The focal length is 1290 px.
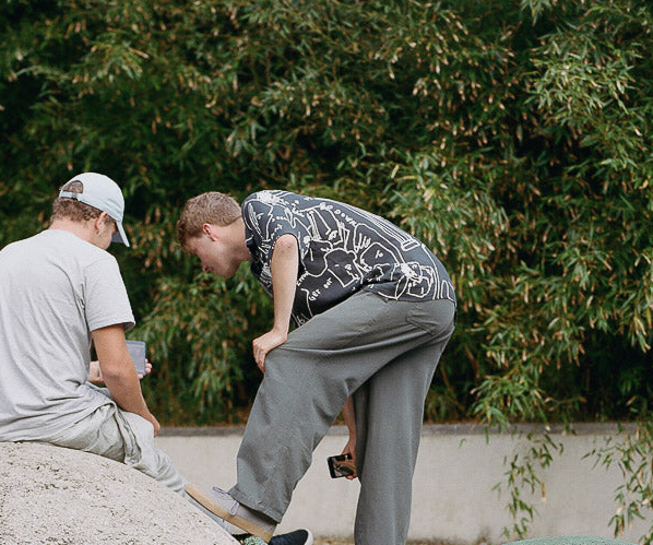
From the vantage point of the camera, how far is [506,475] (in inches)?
264

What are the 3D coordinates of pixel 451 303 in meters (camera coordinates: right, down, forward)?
(0.43, 0.11, 4.51)

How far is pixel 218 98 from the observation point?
23.7 ft

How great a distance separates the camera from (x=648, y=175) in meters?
6.31

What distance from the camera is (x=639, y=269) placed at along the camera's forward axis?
6.50 metres

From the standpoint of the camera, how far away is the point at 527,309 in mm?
6650

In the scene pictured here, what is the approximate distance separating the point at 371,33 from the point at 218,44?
2.87 ft

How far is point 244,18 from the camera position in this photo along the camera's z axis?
722 centimetres

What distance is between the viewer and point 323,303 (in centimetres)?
447

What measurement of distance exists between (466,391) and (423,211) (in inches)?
51.5

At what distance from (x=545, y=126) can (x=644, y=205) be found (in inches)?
29.0

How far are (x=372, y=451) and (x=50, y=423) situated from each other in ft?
3.67

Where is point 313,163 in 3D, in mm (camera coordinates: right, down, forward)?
(-75, -613, 7351)

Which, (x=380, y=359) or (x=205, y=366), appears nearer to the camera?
(x=380, y=359)

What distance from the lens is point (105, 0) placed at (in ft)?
24.0

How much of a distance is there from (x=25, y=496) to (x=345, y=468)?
123cm

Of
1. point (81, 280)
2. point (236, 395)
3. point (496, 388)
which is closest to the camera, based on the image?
point (81, 280)

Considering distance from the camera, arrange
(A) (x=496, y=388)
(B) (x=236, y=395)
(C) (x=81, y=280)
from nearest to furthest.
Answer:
(C) (x=81, y=280) < (A) (x=496, y=388) < (B) (x=236, y=395)

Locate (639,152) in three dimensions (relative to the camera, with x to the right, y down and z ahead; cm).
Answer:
(150, -57, 646)

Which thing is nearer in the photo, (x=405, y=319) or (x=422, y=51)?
(x=405, y=319)

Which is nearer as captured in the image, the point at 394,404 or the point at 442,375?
the point at 394,404

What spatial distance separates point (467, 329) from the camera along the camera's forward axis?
674 cm

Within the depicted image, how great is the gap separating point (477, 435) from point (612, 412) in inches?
30.4
